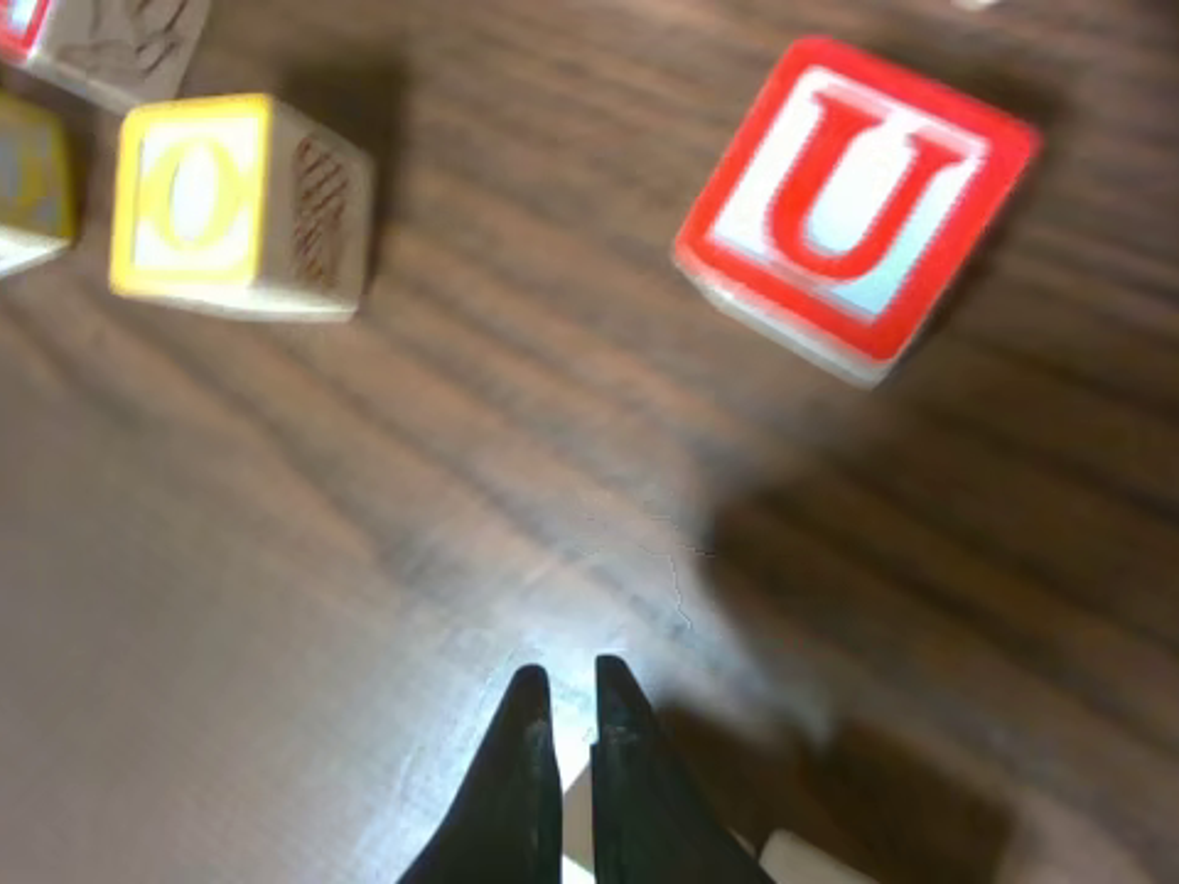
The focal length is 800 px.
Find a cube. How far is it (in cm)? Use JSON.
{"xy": [244, 185], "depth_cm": 12.2}
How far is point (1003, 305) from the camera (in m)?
0.112
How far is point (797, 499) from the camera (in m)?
0.122
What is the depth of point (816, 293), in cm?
9.3
